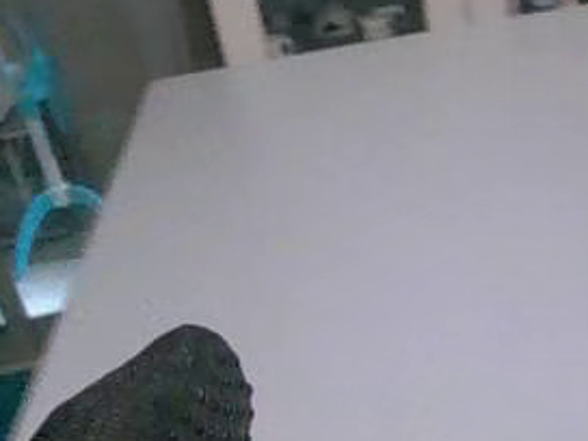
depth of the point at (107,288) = 463 mm
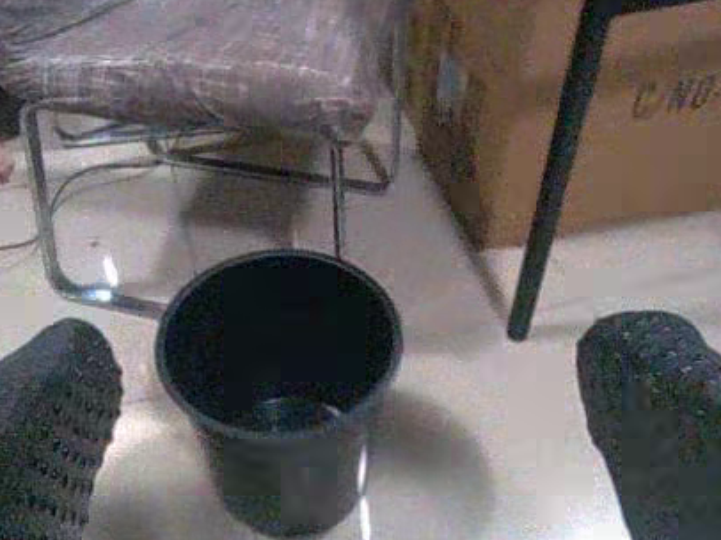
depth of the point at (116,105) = 734 mm
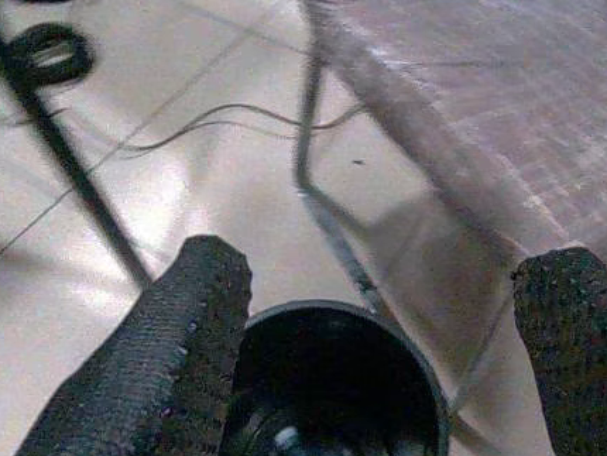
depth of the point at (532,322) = 96 mm
